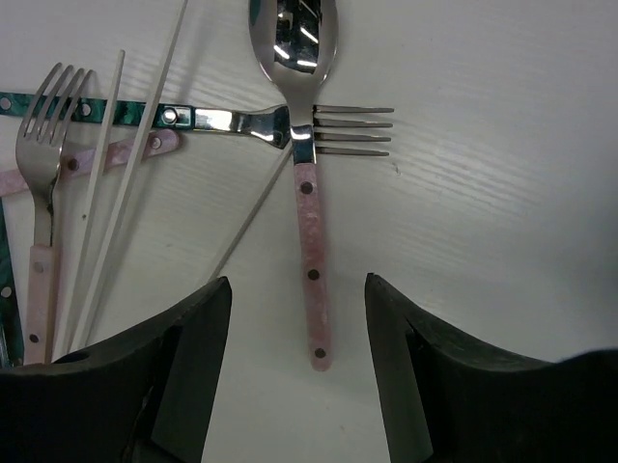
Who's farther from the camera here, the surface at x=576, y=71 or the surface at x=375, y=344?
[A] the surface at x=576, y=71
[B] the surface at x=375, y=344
[A]
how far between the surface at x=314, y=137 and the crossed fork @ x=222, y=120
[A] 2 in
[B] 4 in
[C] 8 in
[A]
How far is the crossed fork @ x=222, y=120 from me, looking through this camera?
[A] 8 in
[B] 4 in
[A]
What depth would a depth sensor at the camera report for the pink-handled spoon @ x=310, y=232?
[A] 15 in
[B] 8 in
[B]
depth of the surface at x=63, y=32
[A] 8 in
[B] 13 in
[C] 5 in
[A]
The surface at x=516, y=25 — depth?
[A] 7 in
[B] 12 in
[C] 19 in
[A]
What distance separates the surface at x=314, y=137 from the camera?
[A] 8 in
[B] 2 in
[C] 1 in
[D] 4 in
[A]
